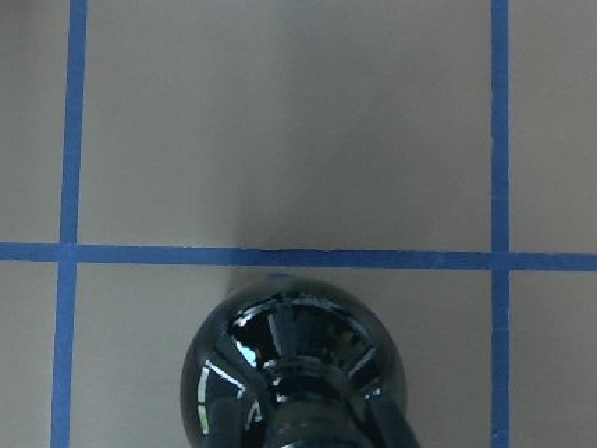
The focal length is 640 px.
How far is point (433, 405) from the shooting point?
363mm

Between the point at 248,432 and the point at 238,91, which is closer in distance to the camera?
the point at 248,432

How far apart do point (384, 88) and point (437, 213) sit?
0.252 feet

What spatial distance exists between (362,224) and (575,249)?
0.393 ft

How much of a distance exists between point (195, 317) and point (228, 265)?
35mm

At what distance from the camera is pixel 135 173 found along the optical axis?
0.356 metres

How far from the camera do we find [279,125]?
36.3 centimetres

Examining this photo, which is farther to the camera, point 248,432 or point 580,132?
point 580,132

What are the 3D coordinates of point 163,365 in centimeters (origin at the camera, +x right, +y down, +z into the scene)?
(-7.5, 7.8, 35.4)

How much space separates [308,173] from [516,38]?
142 millimetres

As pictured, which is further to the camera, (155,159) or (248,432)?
(155,159)

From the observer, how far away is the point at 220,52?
0.362m

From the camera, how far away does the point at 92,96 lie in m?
0.356

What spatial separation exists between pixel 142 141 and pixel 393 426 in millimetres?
255

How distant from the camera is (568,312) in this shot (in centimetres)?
37.0

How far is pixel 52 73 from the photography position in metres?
0.355

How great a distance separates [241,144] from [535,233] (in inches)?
6.77

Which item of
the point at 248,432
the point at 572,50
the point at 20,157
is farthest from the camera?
the point at 572,50

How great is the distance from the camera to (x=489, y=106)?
1.217ft

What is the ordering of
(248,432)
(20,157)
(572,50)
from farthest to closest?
(572,50) → (20,157) → (248,432)

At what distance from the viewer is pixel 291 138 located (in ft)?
1.191

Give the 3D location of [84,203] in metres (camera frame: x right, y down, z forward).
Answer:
(-0.120, -0.011, 0.354)

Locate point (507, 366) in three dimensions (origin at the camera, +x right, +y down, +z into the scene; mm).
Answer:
(115, 79, 366)
